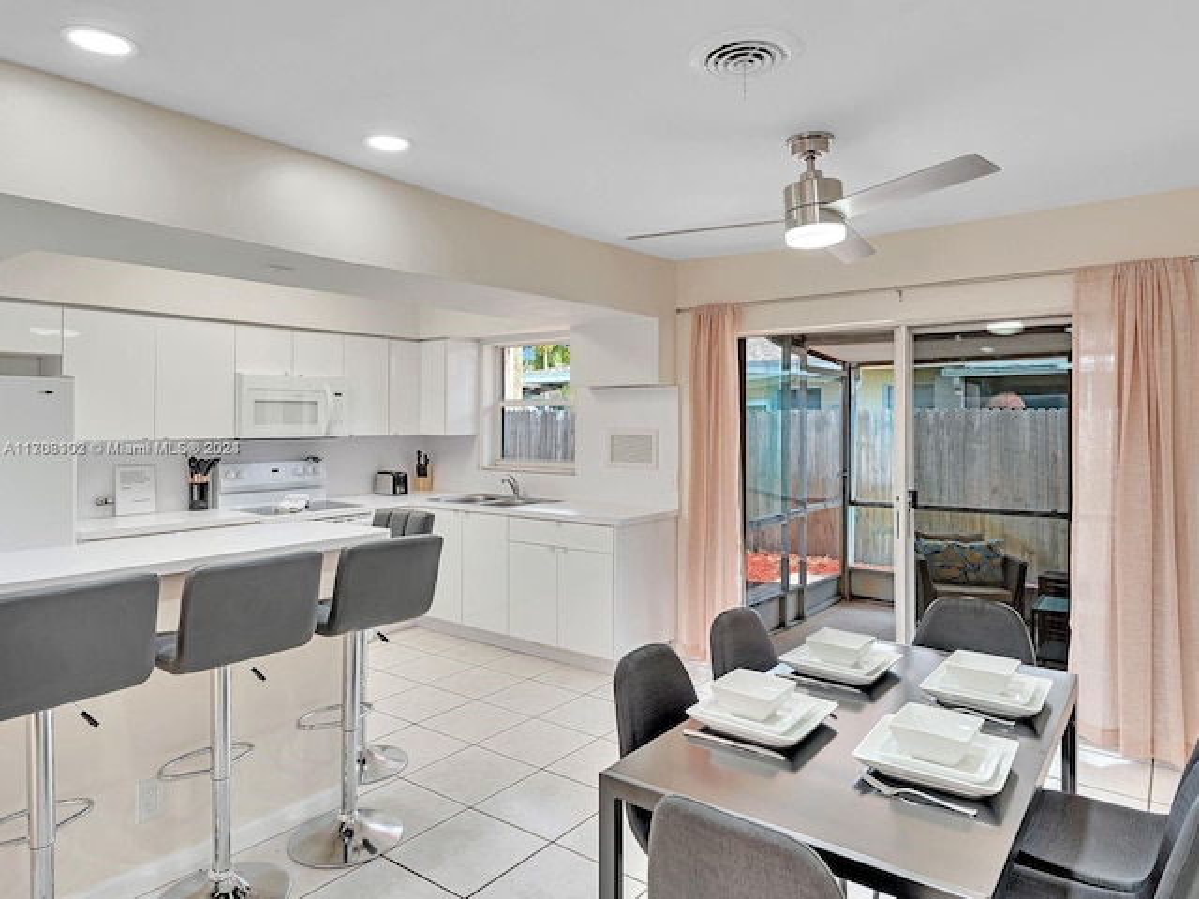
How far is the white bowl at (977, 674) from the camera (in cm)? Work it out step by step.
Edges: (944, 665), (1014, 677)
True size ~ 19.7 cm
Size in the image = sqrt((1014 - 944)**2 + (677 - 665)**2) = 71 px
Focal length ~ 760 px
Depth = focal length * true size / size in the image = 760 * 19.7 / 71 = 210.9 cm
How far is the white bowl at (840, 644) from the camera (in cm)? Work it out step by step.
Edges: (806, 639), (869, 652)
True size ~ 20.0 cm
Size in the image = sqrt((869 - 806)**2 + (652 - 639)**2) = 64 px
Depth = focal length * true size / size in the image = 760 * 20.0 / 64 = 237.5 cm
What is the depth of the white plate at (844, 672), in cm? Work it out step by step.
Edges: (779, 660), (902, 655)
True size ~ 37.7 cm
Size in the image = sqrt((902 - 779)**2 + (660 - 655)**2) = 123 px
Depth = focal length * true size / size in the image = 760 * 37.7 / 123 = 232.9 cm
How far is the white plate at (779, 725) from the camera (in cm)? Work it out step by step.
Edges: (687, 713), (837, 707)
True size ~ 36.8 cm
Size in the image = sqrt((837 - 687)**2 + (713 - 707)**2) = 150 px
Depth = focal length * true size / size in the image = 760 * 36.8 / 150 = 186.5 cm
